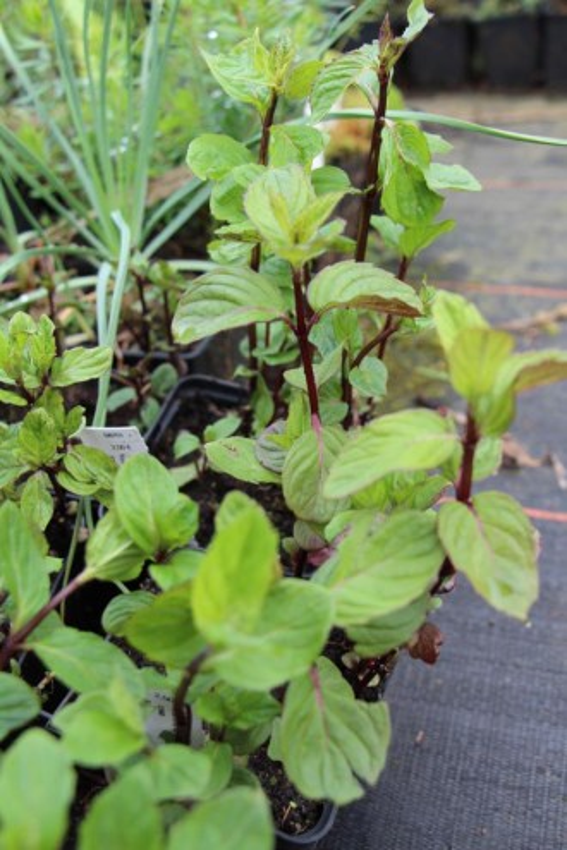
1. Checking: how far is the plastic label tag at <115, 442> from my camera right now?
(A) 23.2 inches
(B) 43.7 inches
(A) 23.2 inches
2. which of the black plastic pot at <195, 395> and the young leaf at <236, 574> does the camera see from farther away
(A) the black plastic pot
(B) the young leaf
(A) the black plastic pot
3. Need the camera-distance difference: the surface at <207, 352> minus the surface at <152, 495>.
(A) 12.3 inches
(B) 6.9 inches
(A) 12.3 inches
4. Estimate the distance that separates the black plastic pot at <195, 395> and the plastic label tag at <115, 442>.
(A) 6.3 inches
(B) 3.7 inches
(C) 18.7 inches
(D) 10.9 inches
(A) 6.3 inches
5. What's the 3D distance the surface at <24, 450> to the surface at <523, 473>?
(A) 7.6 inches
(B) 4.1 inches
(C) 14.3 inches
(C) 14.3 inches
